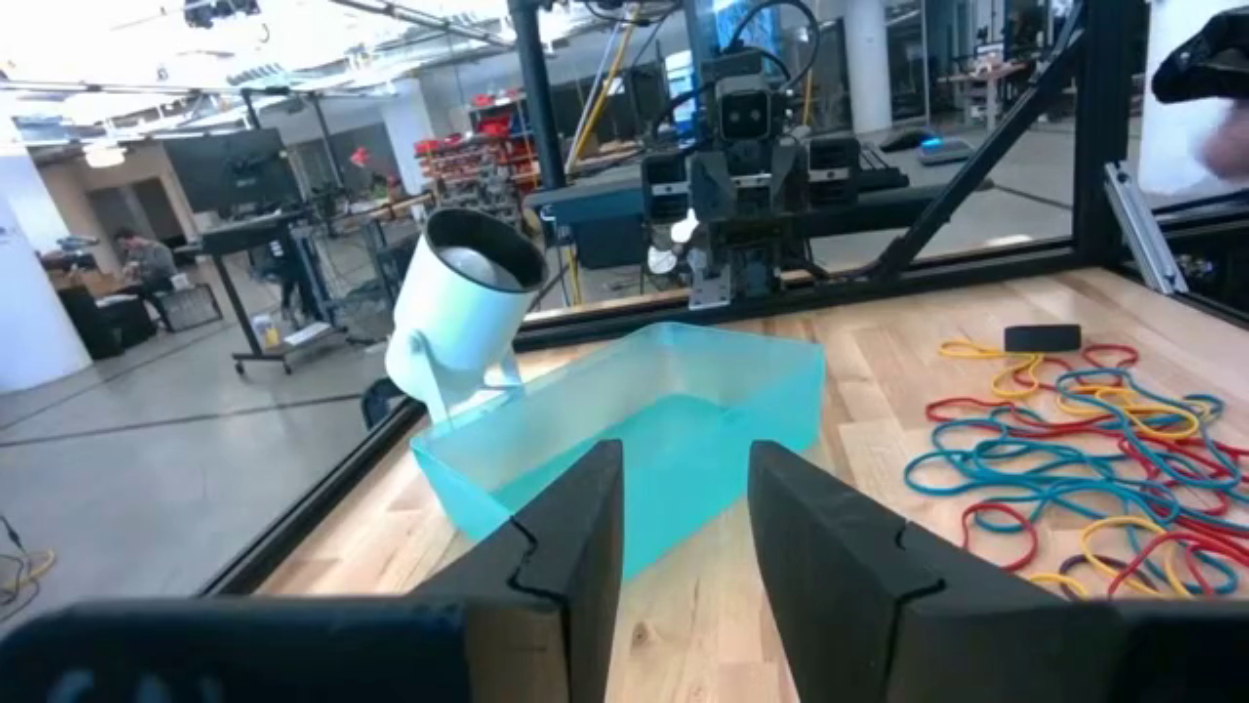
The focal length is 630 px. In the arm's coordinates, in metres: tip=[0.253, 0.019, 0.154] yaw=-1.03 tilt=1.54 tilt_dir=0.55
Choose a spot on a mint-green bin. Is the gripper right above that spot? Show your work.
Mint-green bin: pixel (687, 391)
Going straight down, the gripper lands: below the picture
Error right in the picture ≈ 0.002 m
Error up in the picture ≈ 0.323 m
Picture right, in the arm's axes = (cos(yaw), sin(yaw)) = (cos(-1.03), sin(-1.03)) = (0.515, -0.857)
Picture up, in the arm's axes = (-sin(yaw), cos(yaw)) = (0.857, 0.515)
Move = error right × picture right + error up × picture up = 0.002 × (0.515, -0.857) + 0.323 × (0.857, 0.515) = (0.278, 0.165) m
Target = tip + move = (0.253, 0.019) + (0.278, 0.165) = (0.531, 0.184) m
Distance to move = √(0.278² + 0.165²) = 0.323 m
Lined up (within 0.02 m)? 0.323 ≥ 0.02, so no
